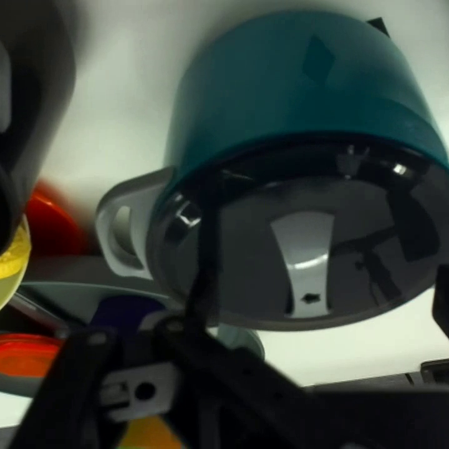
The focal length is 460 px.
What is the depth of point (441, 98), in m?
0.210
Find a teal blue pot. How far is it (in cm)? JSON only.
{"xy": [305, 151], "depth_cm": 12.3}
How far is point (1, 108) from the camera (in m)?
0.114
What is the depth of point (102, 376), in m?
0.098
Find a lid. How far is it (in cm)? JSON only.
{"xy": [347, 209], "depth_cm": 13.8}
